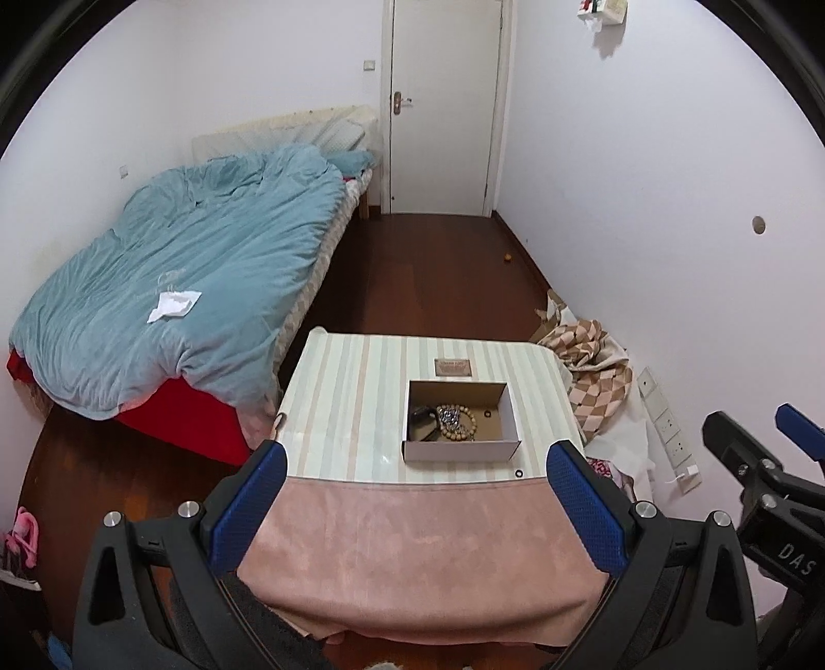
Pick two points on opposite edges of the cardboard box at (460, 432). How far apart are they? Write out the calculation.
Physical size ≈ 13.9 cm
Endpoints: (460, 381), (460, 462)
Apparent size = 462 - 381 = 81 px
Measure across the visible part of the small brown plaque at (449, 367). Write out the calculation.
Physical size ≈ 7.5 cm
Endpoints: (435, 367), (471, 367)
Apparent size = 471 - 435 = 36 px
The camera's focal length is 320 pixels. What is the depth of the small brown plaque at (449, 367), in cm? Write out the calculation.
Depth = focal length * physical size / apparent size = 320 * 7.5 / 36 = 66.7 cm
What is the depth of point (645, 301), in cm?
85.5
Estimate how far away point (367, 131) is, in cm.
184.0
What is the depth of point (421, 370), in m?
0.647
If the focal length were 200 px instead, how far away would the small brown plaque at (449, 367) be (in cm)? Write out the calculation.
Depth = focal length * physical size / apparent size = 200 * 7.5 / 36 = 41.7 cm
